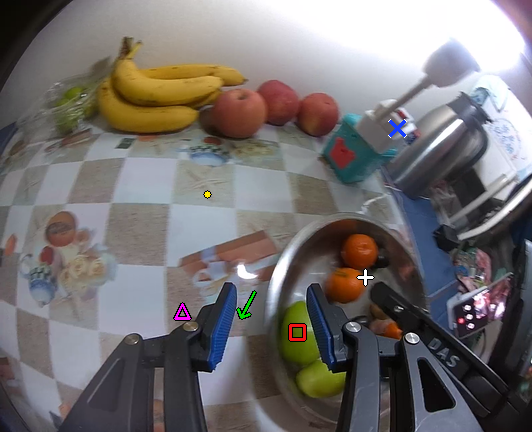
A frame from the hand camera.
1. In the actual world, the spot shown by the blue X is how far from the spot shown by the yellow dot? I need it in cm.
22.1 centimetres
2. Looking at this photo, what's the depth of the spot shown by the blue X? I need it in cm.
17.1 centimetres
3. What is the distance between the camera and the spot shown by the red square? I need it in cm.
14.4 centimetres
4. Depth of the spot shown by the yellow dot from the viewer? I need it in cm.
20.0 centimetres
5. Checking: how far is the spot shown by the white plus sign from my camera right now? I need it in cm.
22.7 centimetres
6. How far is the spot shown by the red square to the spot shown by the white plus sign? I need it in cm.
12.8 centimetres
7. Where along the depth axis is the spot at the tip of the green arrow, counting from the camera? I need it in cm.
16.4 centimetres
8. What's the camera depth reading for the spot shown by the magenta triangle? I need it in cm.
14.9 centimetres
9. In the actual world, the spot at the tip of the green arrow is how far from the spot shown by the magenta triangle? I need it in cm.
5.1 centimetres
